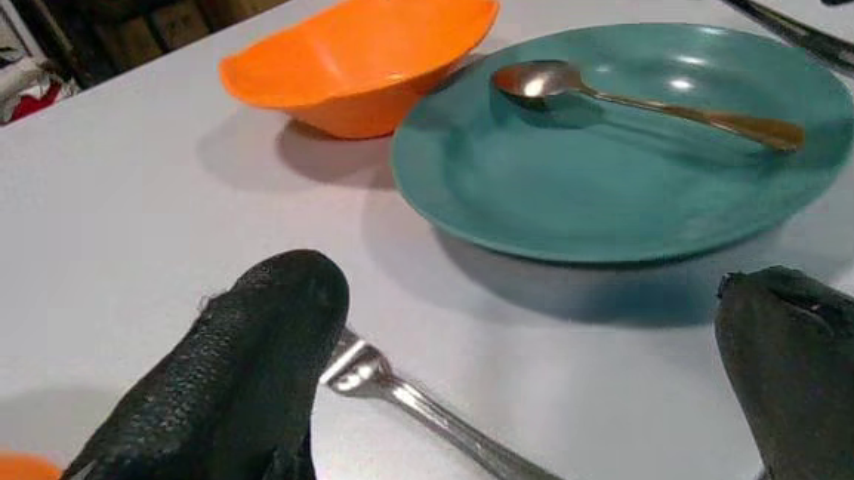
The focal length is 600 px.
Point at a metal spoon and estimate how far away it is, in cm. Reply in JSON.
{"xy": [527, 82], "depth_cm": 35.5}
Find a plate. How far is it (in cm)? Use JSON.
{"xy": [583, 178], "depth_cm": 31.3}
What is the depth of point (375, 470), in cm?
21.5
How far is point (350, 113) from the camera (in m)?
0.356
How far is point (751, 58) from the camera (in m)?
0.329
